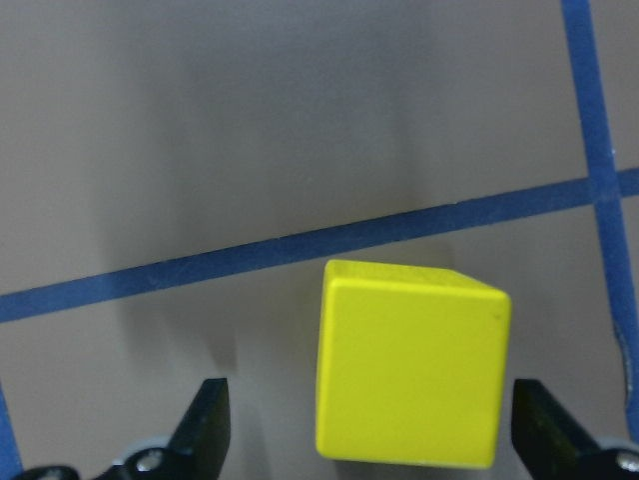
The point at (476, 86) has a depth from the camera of 16.7 cm.
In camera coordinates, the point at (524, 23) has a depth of 16.7 cm.
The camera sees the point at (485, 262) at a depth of 17.1 cm.
